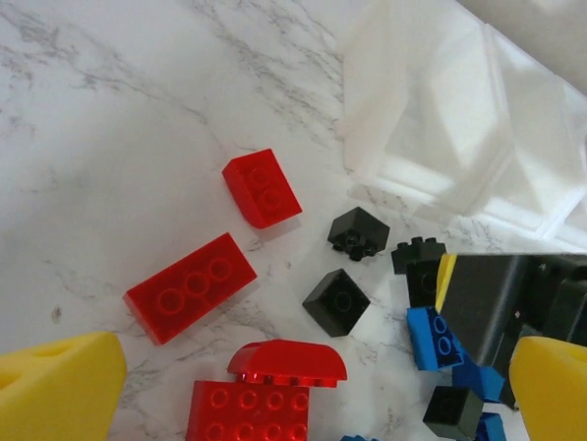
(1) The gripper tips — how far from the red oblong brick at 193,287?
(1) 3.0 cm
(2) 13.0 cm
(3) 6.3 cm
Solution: (2)
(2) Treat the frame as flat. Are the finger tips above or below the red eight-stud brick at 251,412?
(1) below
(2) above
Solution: (2)
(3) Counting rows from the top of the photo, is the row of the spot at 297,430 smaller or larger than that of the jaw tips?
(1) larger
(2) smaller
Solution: (1)
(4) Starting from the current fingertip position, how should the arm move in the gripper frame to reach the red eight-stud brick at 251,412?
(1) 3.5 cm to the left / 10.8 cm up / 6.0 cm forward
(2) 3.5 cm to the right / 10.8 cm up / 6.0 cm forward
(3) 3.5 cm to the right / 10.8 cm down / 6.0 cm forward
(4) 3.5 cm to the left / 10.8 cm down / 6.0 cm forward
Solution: (4)
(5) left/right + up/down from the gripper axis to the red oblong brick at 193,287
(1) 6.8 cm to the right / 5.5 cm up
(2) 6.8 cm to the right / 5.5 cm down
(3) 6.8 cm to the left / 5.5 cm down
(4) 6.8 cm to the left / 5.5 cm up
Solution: (3)
